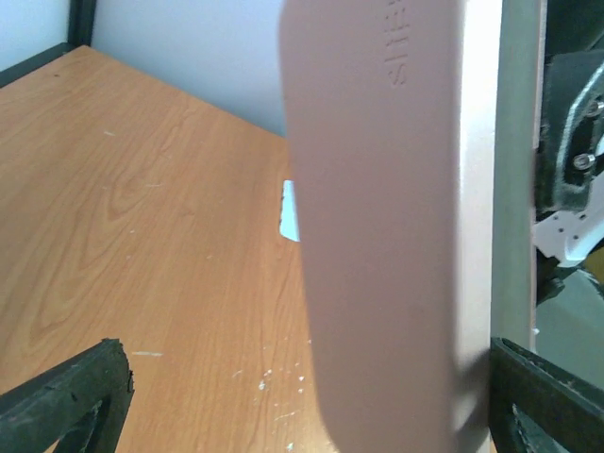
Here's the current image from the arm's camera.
Is the separation between the spot at pixel (308, 132) and the camera under 9 cm?
=> no
Please report the distance between the lens and the spot at pixel (63, 257). [centimetres] Number only.
=> 34
What's the camera's distance to the spot at pixel (251, 117)? [centimetres] Number only.
=> 73
Estimate depth: the spot at pixel (529, 403). [centimetres] Number only.
=> 7
